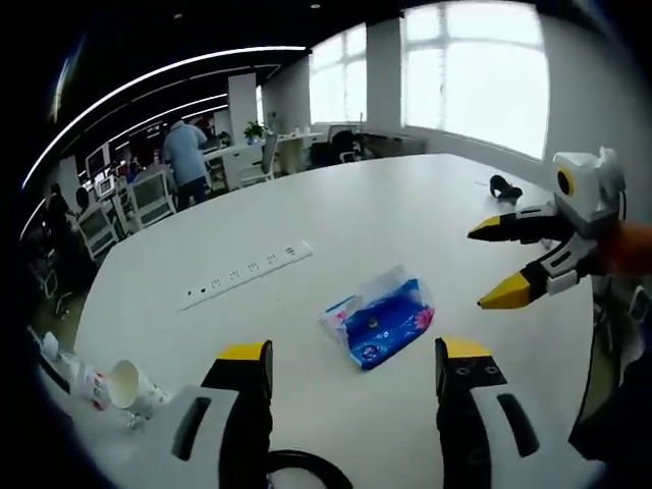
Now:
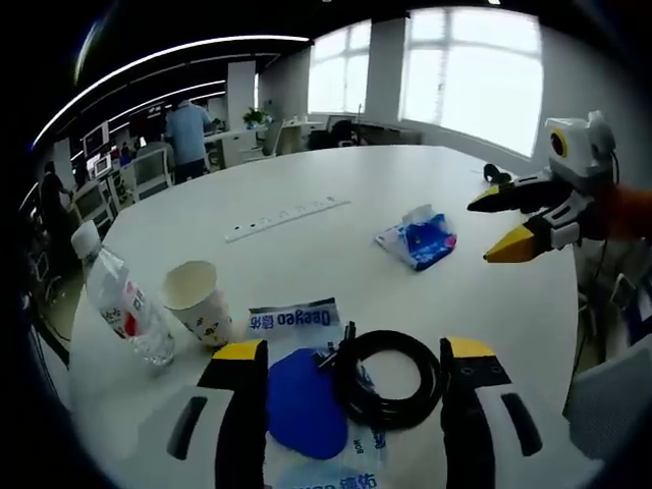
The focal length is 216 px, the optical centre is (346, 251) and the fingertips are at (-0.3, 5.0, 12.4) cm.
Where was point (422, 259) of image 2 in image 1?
[371, 355]
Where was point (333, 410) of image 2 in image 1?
out of view
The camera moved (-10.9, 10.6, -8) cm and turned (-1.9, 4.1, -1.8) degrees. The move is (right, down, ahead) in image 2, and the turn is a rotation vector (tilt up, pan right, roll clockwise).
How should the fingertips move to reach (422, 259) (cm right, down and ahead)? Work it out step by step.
Same point in image 1: (371, 355)
Lens distortion: too large to triangulate
Estimated depth ≈ 32.3 cm
Right of the camera ≈ 11.8 cm
Down from the camera ≈ 1.3 cm
Offset = (right, down, depth) − fingertips = (11.8, 1.3, 32.3) − (-0.3, 5.0, 12.4) = (12.1, -3.7, 19.9) cm
Between the fingers? no
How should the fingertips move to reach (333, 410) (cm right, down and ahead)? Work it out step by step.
Same point in image 1: out of view, so can't triangulate
Estimated depth ≈ 14.8 cm
Right of the camera ≈ -1.1 cm
Down from the camera ≈ 13.6 cm
Offset = (right, down, depth) − fingertips = (-1.1, 13.6, 14.8) − (-0.3, 5.0, 12.4) = (-0.8, 8.6, 2.4) cm
Between the fingers? no
